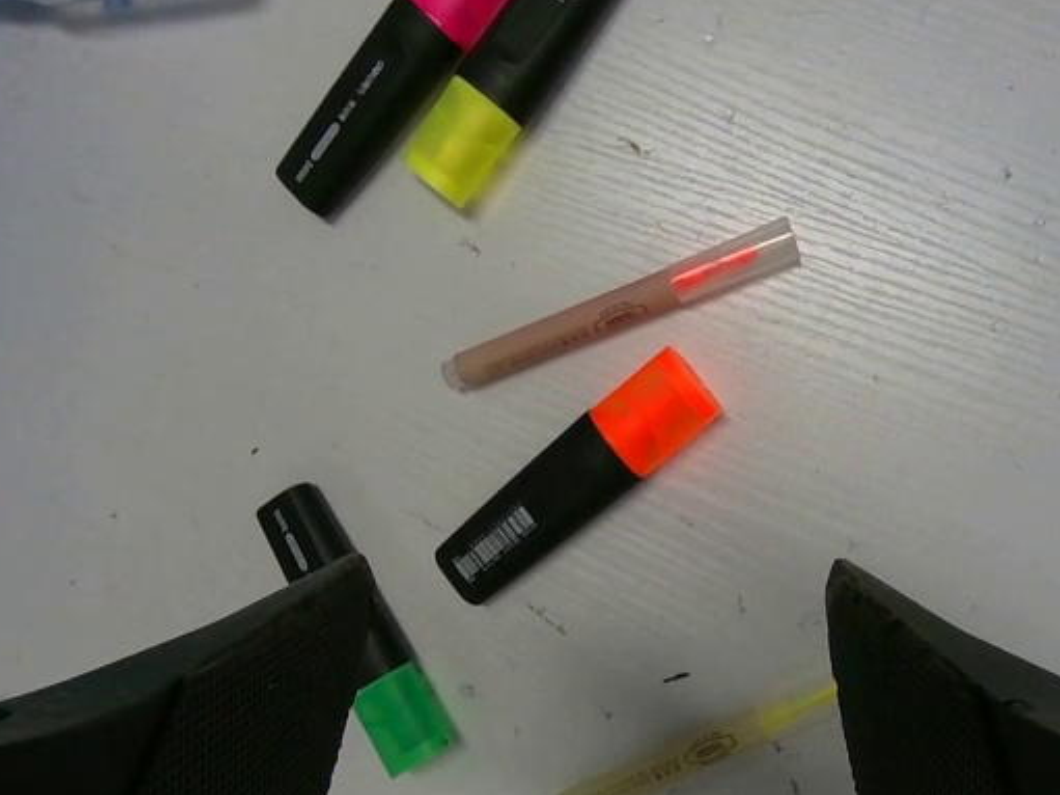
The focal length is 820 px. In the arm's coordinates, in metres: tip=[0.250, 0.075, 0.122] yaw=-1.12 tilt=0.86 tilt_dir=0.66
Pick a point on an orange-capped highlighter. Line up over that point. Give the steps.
Orange-capped highlighter: at (615, 447)
Spot straight below the gripper: (694, 519)
Offset right in the picture ≈ -0.022 m
Offset up in the picture ≈ 0.023 m
Picture right, in the arm's axes = (cos(yaw), sin(yaw)) = (cos(-1.12), sin(-1.12)) = (0.436, -0.900)
Picture up, in the arm's axes = (-sin(yaw), cos(yaw)) = (0.900, 0.436)
Move = offset right × picture right + offset up × picture up = -0.022 × (0.436, -0.900) + 0.023 × (0.900, 0.436) = (0.011, 0.030) m
Goal = tip + move = (0.250, 0.075) + (0.011, 0.030) = (0.261, 0.105) m
Distance to move = √(0.011² + 0.030²) = 0.032 m
Lined up already (within 0.02 m)? 0.032 ≥ 0.02, so no
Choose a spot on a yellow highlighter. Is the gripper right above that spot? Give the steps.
Yellow highlighter: at (758, 727)
Spot straight below the gripper: (694, 519)
Offset right in the picture ≈ 0.021 m
Offset up in the picture ≈ -0.065 m
Picture right, in the arm's axes = (cos(yaw), sin(yaw)) = (cos(-1.12), sin(-1.12)) = (0.436, -0.900)
Picture up, in the arm's axes = (-sin(yaw), cos(yaw)) = (0.900, 0.436)
Move = offset right × picture right + offset up × picture up = 0.021 × (0.436, -0.900) + (-0.065) × (0.900, 0.436) = (-0.049, -0.047) m
Goal = tip + move = (0.250, 0.075) + (-0.049, -0.047) = (0.201, 0.028) m
Distance to move = √((-0.049)² + (-0.047)²) = 0.068 m
Lined up (within 0.02 m)? 0.068 ≥ 0.02, so no
